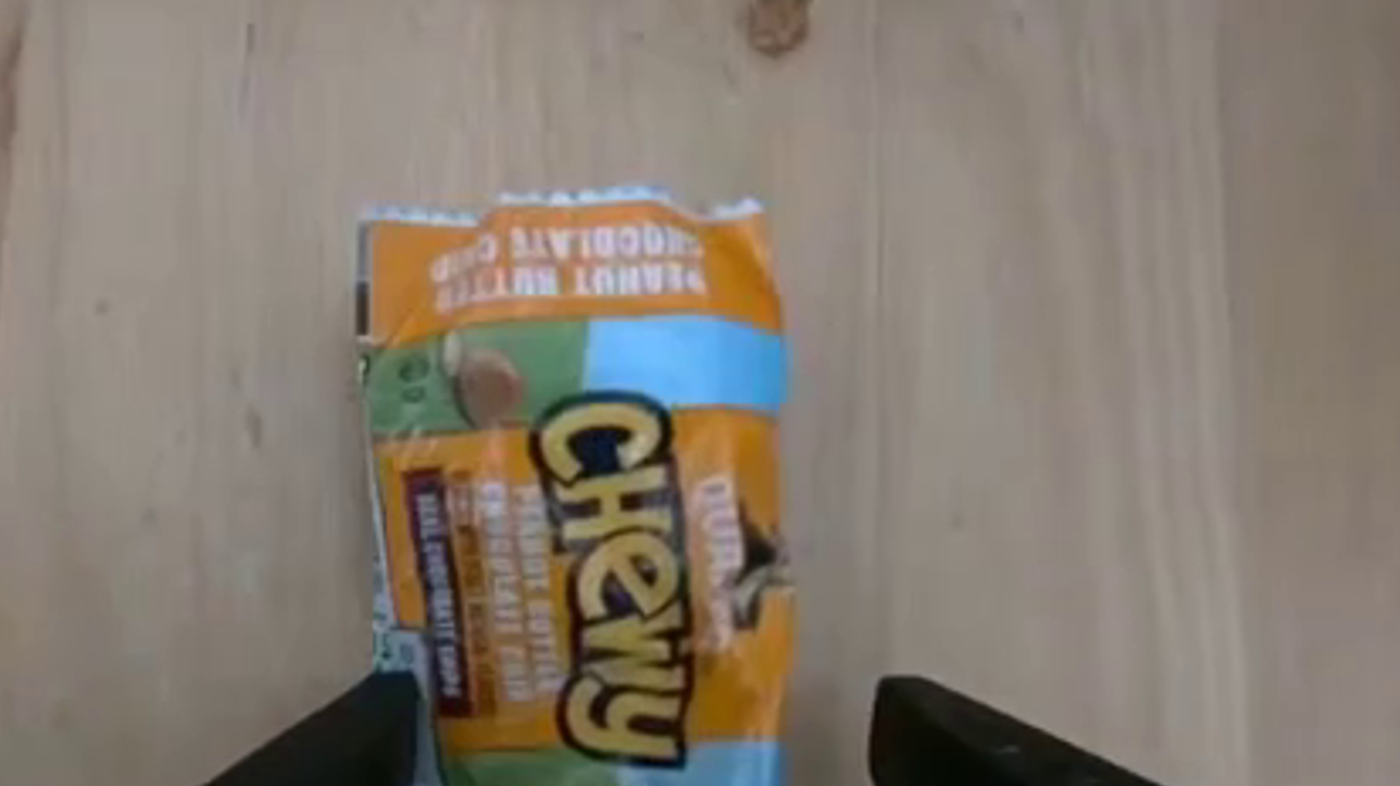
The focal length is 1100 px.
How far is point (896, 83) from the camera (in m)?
0.126
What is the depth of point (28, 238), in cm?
10.6
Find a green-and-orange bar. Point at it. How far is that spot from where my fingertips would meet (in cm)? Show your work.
Where the fingertips would meet: pixel (646, 721), depth: about 10.9 cm
Green-and-orange bar: pixel (571, 777), depth: about 8.8 cm
Forward = object depth - fingertip depth = 8.8 - 10.9 = -2.1 cm
Right of the fingertips: about -0.8 cm
Down from the fingertips: about 0.1 cm
Straight-line distance = sqrt(forward^2 + right^2 + down^2) = sqrt((-2.1)^2 + (-0.8)^2 + 0.1^2) = 2.2 cm
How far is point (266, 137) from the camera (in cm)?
11.1
